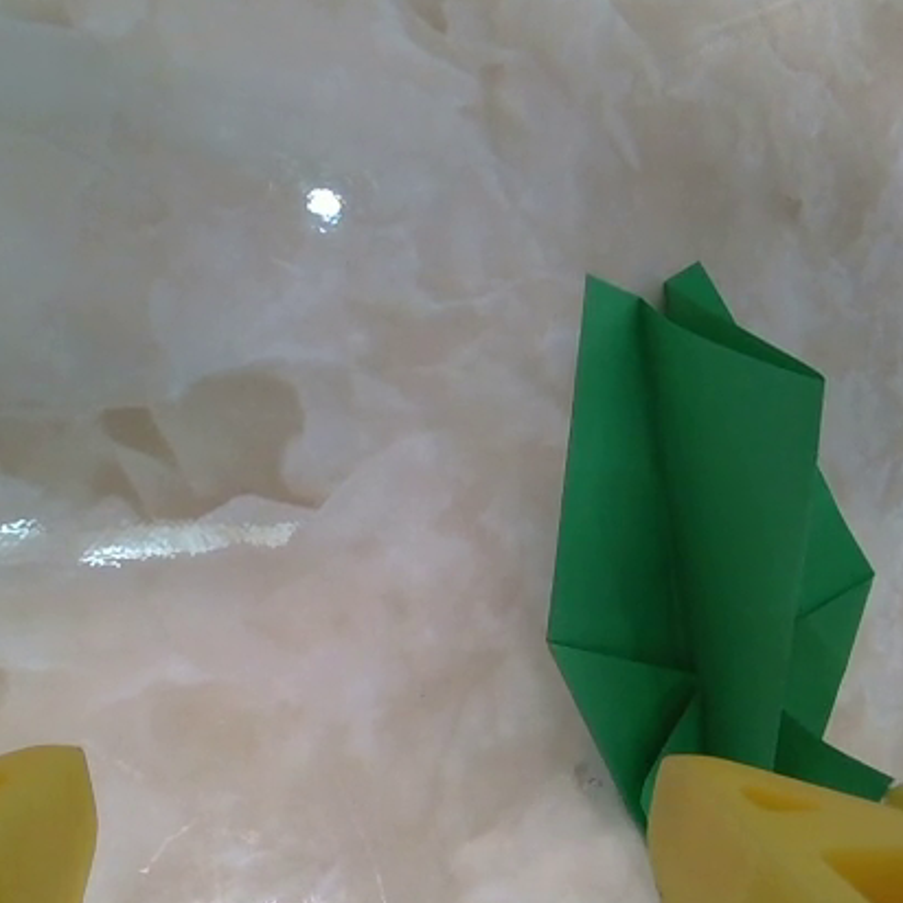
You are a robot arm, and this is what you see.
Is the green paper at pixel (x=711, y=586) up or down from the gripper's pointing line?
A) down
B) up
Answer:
A)
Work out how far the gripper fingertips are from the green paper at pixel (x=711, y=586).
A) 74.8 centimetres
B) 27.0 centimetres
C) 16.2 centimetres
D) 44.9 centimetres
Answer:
C)
